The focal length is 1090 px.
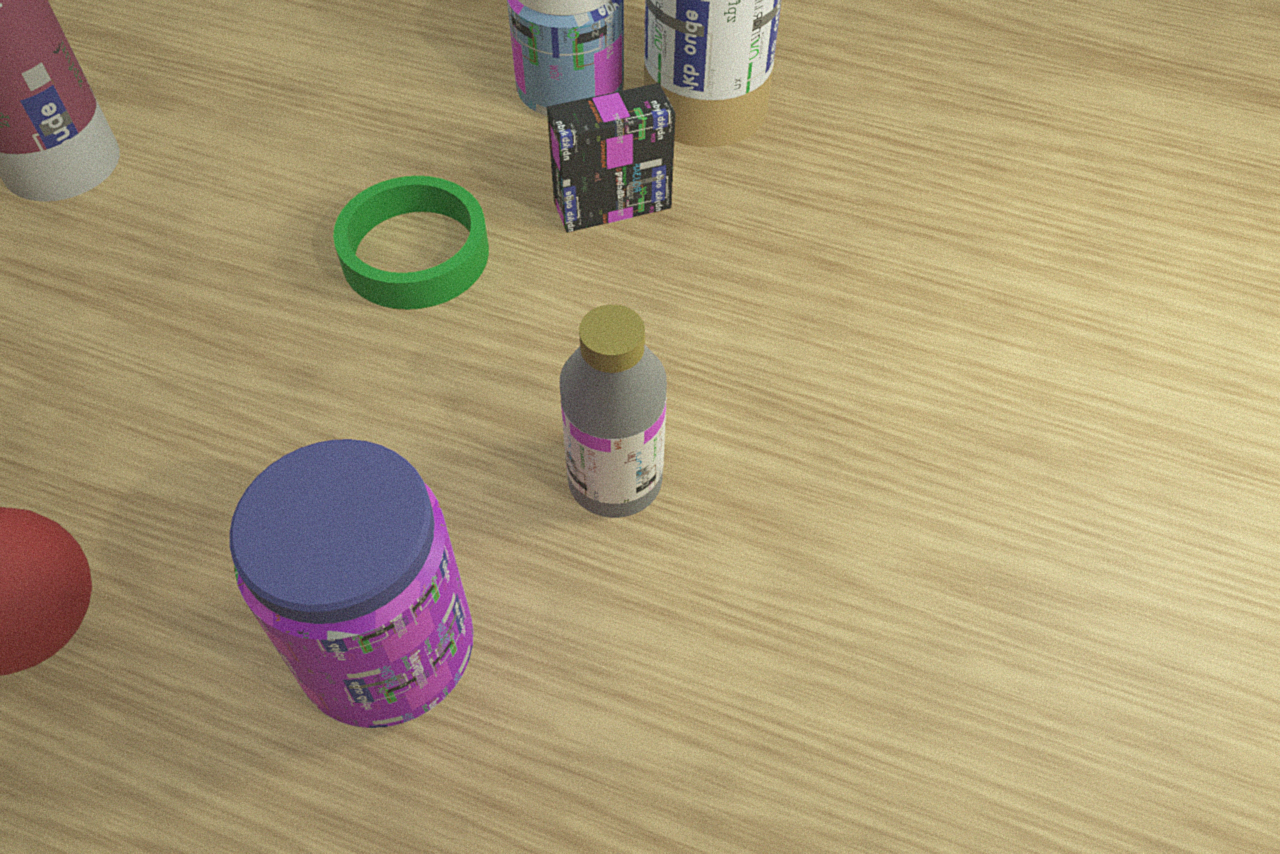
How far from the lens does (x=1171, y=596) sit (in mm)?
560

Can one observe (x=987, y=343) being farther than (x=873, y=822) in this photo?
Yes

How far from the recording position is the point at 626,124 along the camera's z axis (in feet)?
2.130

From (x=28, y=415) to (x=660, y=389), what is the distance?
14.57 inches

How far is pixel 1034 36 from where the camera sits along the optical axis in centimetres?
82.8

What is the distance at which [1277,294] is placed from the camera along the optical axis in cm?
68.0

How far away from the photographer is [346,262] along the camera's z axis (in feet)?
2.155

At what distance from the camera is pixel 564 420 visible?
538 mm

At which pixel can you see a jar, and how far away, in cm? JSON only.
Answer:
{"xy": [354, 580], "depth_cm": 42.2}

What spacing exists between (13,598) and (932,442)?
466 mm

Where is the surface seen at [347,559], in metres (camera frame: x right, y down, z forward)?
(-0.114, 0.052, 0.428)

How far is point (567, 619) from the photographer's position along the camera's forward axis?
0.550 meters

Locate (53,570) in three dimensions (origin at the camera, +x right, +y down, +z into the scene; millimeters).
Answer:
(-269, 66, 502)

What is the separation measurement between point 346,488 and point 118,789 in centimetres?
19.2

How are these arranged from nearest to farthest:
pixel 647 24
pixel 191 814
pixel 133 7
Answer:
1. pixel 191 814
2. pixel 647 24
3. pixel 133 7

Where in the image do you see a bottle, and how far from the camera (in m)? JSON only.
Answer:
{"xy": [613, 414], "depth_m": 0.511}

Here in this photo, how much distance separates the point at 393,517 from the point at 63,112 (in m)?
0.425

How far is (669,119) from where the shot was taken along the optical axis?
2.156 ft

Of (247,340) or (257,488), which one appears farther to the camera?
(247,340)
